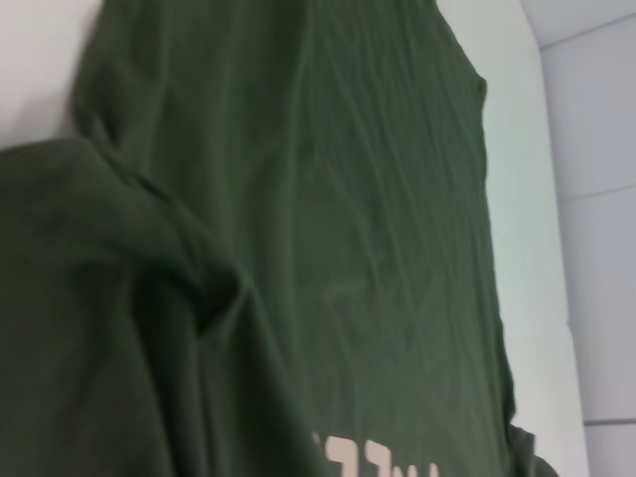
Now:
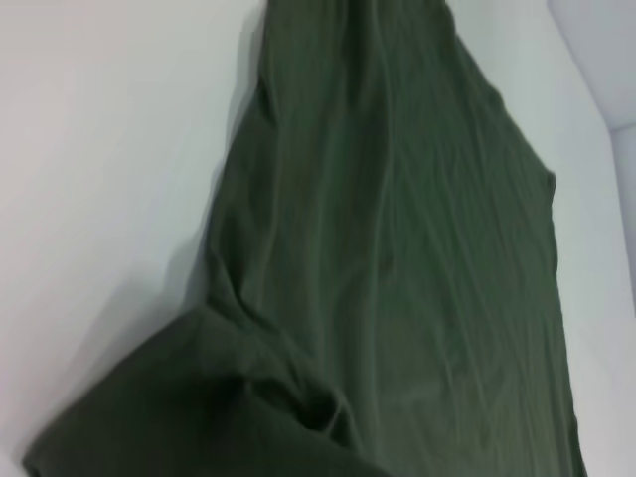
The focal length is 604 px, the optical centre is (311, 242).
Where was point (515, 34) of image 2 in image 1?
out of view
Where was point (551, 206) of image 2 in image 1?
[481, 112]
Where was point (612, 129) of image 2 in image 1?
[542, 46]
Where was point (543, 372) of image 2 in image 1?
[470, 276]
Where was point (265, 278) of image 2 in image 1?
[154, 145]
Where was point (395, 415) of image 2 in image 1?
[314, 310]
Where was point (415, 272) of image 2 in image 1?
[339, 163]
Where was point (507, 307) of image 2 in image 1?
[435, 210]
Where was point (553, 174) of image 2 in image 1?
[484, 80]
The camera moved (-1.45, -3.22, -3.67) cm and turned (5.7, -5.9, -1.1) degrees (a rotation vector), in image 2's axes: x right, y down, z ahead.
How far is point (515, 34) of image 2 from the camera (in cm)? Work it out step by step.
In image 1: out of view, so can't triangulate
Estimated depth ≈ 78.9 cm
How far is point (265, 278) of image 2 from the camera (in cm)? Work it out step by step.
In image 1: (154, 145)
Lens distortion: small
Corrected for the turn = (154, 145) rotated by (-5.7, 5.9, 1.1) degrees = (222, 205)
Shift in y = 205 - 278 = -73 px
Pixels from centre = 205 - 242 = -37 px
Depth = (focal length × move down - pixels from centre × move ahead) / shift = (604 × (-3.22) - (-37) × (-3.67)) / (-73) = (-1944.88 - 135.79) / (-73) = -2080.67 / (-73) = 28.5 cm
